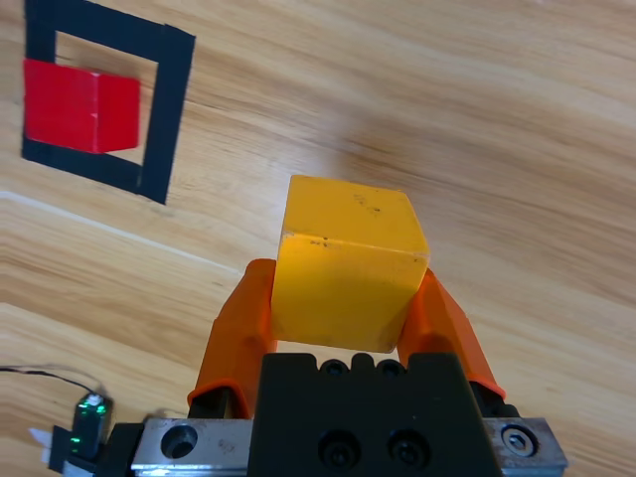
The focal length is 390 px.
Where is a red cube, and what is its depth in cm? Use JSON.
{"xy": [82, 109], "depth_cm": 19.8}
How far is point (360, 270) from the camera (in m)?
0.109
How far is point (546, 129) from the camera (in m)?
0.209
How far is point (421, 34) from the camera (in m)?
0.201
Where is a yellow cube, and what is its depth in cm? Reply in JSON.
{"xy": [352, 263], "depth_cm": 10.8}
